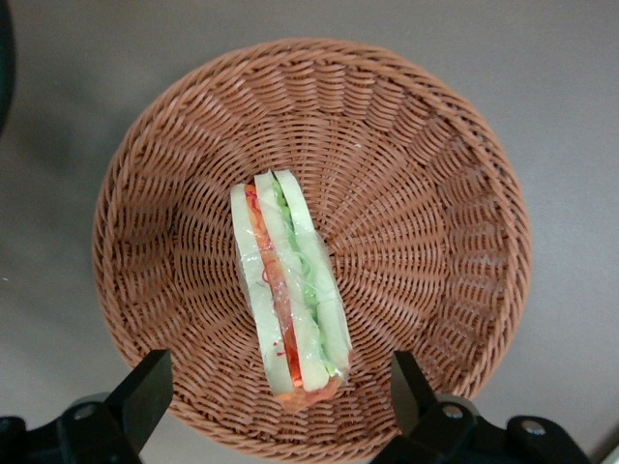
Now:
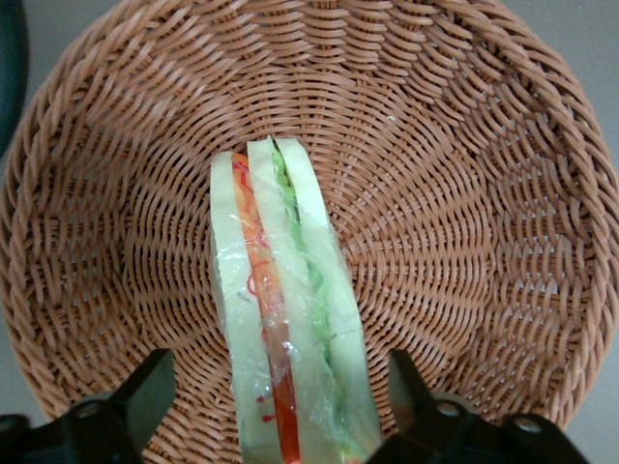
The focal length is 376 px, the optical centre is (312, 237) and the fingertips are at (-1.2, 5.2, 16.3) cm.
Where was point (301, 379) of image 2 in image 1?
[299, 331]
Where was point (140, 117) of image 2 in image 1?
[178, 165]
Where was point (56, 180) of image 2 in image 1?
[127, 216]
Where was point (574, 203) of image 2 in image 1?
[490, 198]
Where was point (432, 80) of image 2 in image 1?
[384, 117]
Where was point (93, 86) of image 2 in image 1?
[147, 151]
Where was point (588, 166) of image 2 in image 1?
[493, 174]
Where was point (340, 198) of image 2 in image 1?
[326, 208]
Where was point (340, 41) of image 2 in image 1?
[314, 96]
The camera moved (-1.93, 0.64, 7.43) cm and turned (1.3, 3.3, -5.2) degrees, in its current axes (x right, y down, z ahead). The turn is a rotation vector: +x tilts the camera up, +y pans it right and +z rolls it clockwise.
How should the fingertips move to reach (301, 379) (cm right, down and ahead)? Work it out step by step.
In image 1: (299, 331)
Lens distortion: small
Without the rotation = (299, 331) rotated by (-1.3, -3.3, 5.2) degrees = (268, 338)
Disparity in y = 338 - 379 = -41 px
Pixels from centre = 338 - 237 = 101 px
Depth = (focal length * move down - pixels from centre * move ahead) / disparity = (376 * 0.64 - 101 * 7.43) / (-41) = (240.64 - 750.43) / (-41) = -509.79 / (-41) = 12.4 cm
Right of the camera = (x - centre x) * depth / focal length = (301 - 312) * 12.4 / 376 = -0.4 cm
Down from the camera = (y - centre y) * depth / focal length = (379 - 237) * 12.4 / 376 = 4.7 cm
Offset = (right, down, depth) - fingertips = (-0.4, 4.7, 12.4) - (-1.2, 5.2, 16.3) = (0.8, -0.5, -3.9) cm
Is that point where the fingertips would close? maybe
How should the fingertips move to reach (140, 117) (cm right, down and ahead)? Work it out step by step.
In image 1: (178, 165)
Lens distortion: small
Without the rotation = (178, 165) rotated by (-1.3, -3.3, 5.2) degrees = (161, 159)
Disparity in y = 159 - 117 = 42 px
Pixels from centre = 159 - 237 = -78 px
Depth = (focal length * move down - pixels from centre * move ahead) / disparity = (376 * 0.64 - (-78) * 7.43) / 42 = (240.64 - (-579.54)) / 42 = 820.18 / 42 = 19.5 cm
Right of the camera = (x - centre x) * depth / focal length = (140 - 312) * 19.5 / 376 = -8.9 cm
Down from the camera = (y - centre y) * depth / focal length = (117 - 237) * 19.5 / 376 = -6.2 cm
Offset = (right, down, depth) - fingertips = (-8.9, -6.2, 19.5) - (-1.2, 5.2, 16.3) = (-7.7, -11.4, 3.2) cm
Is that point where the fingertips would close? no
